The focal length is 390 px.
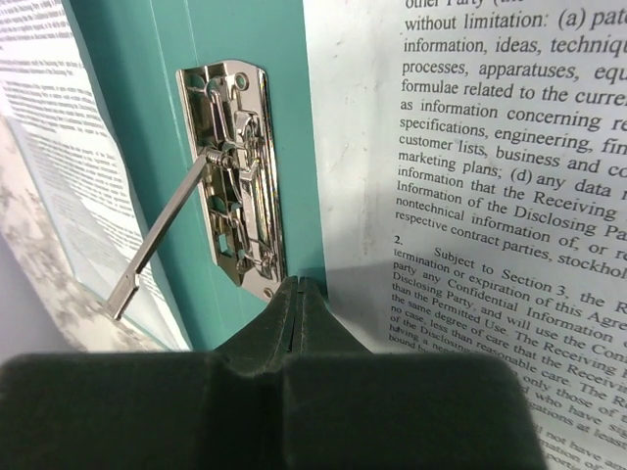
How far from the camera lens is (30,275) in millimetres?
519

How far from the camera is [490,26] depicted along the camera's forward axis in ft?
0.249

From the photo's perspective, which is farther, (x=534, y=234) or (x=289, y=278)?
(x=289, y=278)

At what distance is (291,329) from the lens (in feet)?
0.313

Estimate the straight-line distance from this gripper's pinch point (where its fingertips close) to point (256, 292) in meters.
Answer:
0.028

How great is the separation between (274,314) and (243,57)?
0.261 feet

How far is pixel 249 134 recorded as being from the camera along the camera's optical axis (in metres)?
0.128

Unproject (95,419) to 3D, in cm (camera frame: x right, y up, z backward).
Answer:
(-1.8, -1.5, -3.0)

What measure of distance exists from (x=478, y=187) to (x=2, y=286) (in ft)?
2.226

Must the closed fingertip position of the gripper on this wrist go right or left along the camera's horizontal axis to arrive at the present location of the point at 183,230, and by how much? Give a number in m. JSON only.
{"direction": "left", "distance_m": 0.060}

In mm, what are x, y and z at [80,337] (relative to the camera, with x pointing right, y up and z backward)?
(-301, -128, -487)

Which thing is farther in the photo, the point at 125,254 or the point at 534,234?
the point at 125,254

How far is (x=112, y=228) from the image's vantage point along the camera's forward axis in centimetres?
25.2

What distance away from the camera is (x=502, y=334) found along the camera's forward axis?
4.09 inches

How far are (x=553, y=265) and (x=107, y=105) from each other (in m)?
0.199

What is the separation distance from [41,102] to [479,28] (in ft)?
0.859

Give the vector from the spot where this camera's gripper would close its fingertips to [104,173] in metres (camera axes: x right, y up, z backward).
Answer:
(-0.119, 0.057, -0.076)

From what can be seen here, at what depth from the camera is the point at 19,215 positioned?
412 millimetres

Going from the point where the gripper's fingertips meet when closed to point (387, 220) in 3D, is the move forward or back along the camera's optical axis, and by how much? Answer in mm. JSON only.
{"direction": "back", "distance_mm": 36}

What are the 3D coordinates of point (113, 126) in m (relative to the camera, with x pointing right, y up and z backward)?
(-0.102, 0.056, -0.192)

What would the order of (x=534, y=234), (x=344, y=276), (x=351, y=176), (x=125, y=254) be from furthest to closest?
(x=125, y=254)
(x=344, y=276)
(x=351, y=176)
(x=534, y=234)

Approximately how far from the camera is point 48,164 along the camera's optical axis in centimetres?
27.8

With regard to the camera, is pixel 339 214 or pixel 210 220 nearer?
pixel 339 214

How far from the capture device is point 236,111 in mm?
127

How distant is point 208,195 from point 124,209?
0.103m

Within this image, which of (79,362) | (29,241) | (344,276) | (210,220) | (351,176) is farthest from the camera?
(29,241)

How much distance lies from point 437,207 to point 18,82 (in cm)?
28.4
